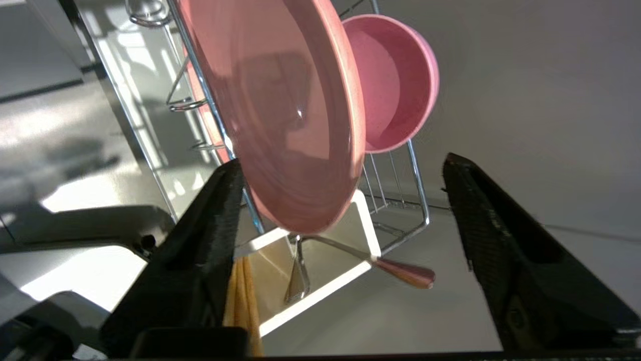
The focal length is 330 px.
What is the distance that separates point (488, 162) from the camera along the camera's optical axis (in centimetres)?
40.3

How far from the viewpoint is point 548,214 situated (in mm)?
371

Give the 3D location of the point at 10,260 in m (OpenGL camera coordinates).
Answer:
(-0.448, -0.108, -0.463)

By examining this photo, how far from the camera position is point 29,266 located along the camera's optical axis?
0.470m

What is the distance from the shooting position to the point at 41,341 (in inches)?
18.58

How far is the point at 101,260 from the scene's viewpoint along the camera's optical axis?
1.648 feet

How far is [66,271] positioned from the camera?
48.6 cm

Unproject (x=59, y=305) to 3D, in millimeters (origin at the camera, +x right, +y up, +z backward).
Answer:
(-396, -180, -486)

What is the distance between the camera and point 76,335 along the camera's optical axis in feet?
1.637

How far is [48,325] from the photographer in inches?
19.12
